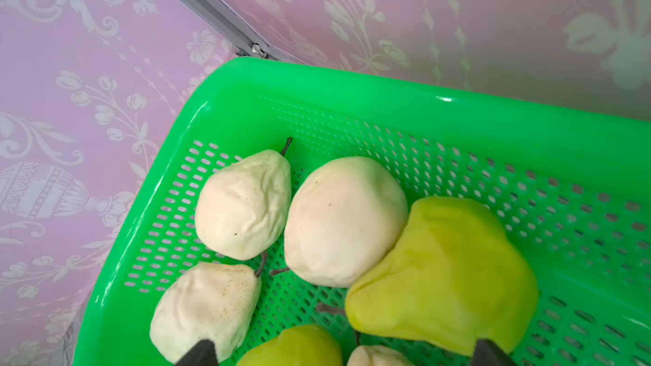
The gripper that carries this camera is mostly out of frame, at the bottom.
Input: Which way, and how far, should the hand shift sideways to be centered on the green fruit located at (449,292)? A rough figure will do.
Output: right: 4 cm
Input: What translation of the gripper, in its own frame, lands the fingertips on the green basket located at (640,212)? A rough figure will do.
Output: right: 9 cm / up: 4 cm / forward: 2 cm
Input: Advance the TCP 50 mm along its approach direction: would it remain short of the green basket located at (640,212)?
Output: no
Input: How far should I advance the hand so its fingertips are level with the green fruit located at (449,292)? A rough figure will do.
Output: 3 cm
